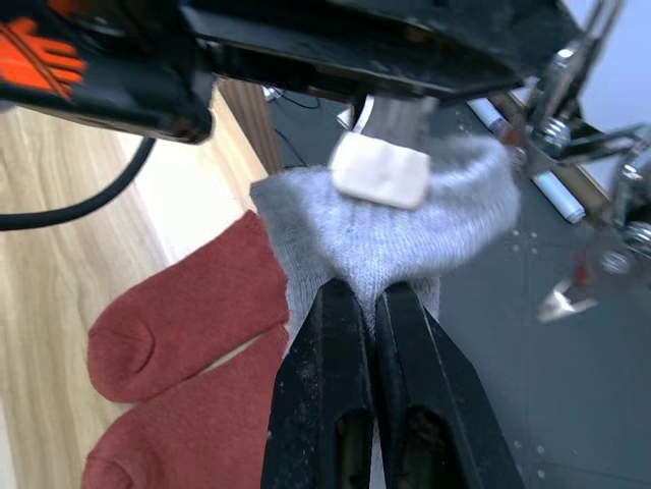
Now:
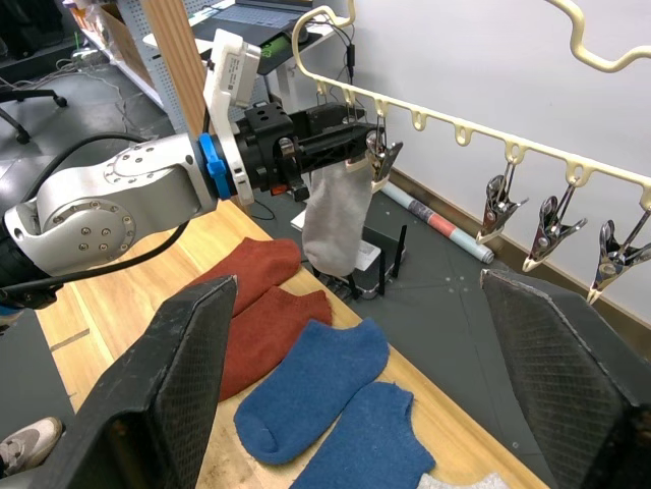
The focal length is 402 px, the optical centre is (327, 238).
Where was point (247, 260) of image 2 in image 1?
[246, 257]
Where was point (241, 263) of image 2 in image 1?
[234, 262]
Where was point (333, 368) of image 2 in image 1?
out of view
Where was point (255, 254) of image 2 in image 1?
[259, 247]
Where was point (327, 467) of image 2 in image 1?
out of view
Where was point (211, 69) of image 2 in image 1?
out of view
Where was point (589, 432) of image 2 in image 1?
on the gripper
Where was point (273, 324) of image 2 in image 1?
[263, 411]
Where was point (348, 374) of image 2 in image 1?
out of view
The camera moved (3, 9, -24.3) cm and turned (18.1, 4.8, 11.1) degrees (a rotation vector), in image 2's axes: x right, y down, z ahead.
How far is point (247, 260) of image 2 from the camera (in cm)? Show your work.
Match in image 1: (246, 257)
Lens distortion: small
Corrected for the turn = (246, 257) rotated by (-18.1, -4.8, -11.1) degrees = (221, 413)
Parallax in y = 413 − 260 = 153 px
Pixels from centre = 413 − 238 = 175 px
Depth = (focal length × move down − pixels from centre × move ahead) / parallax = (402 × 9 − 175 × (-24.3)) / 153 = (3618 − (-4252.5)) / 153 = 7870.5 / 153 = 51.4 cm
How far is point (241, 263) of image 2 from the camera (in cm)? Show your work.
Match in image 1: (234, 262)
Lens distortion: small
Corrected for the turn = (234, 262) rotated by (-18.1, -4.8, -11.1) degrees = (209, 422)
Parallax in y = 422 − 263 = 159 px
Pixels from centre = 422 − 238 = 184 px
Depth = (focal length × move down − pixels from centre × move ahead) / parallax = (402 × 9 − 184 × (-24.3)) / 159 = (3618 − (-4471.2)) / 159 = 8089.2 / 159 = 50.9 cm
